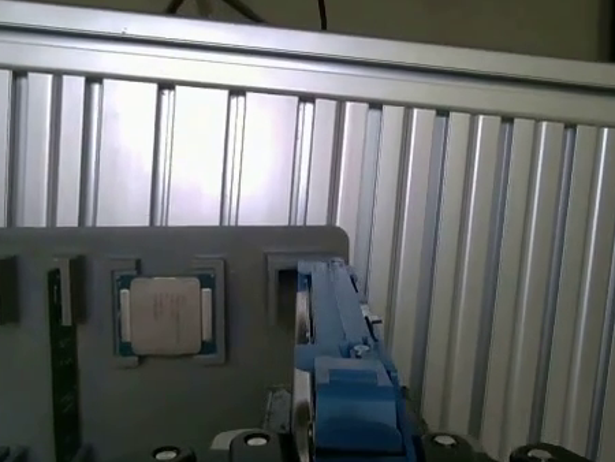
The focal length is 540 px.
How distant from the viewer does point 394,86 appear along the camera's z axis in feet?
1.016

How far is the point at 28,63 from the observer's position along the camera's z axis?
11.31 inches

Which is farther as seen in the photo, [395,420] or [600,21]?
[600,21]

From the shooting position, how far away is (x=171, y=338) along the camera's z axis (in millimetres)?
284

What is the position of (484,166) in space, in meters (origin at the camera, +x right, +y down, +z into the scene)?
(0.104, -0.038, 0.319)

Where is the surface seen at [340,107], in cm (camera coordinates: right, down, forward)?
(1.9, -7.0, 30.8)

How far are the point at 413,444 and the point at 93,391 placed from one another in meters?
0.231

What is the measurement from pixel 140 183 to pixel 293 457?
8.39 inches

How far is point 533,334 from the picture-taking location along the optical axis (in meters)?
0.330

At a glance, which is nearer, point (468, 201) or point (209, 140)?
point (209, 140)

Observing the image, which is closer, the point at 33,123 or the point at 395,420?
the point at 395,420

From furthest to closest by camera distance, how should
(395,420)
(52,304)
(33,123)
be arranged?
1. (33,123)
2. (52,304)
3. (395,420)

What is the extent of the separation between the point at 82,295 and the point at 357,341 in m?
0.182

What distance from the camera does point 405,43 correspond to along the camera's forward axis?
1.011ft

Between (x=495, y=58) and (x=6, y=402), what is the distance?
0.339 meters

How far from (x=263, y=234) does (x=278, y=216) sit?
0.59 inches

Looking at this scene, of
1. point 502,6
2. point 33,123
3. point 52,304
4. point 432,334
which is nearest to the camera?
point 52,304

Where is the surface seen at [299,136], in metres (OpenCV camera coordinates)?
(-0.004, -0.053, 0.307)

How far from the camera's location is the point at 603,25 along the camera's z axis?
118.2cm

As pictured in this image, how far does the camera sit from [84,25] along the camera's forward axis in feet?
0.944

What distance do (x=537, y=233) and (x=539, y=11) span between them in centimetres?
102.2

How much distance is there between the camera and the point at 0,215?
0.291 meters

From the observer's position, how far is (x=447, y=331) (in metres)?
0.324
